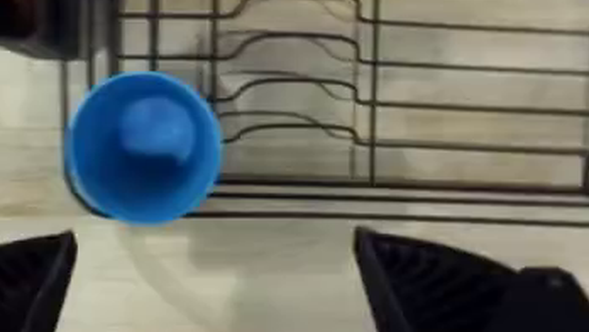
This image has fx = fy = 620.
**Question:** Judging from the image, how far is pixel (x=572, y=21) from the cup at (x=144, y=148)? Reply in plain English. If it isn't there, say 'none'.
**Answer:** Somewhere around 31.8 cm.

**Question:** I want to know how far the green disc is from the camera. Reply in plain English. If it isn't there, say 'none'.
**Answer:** none

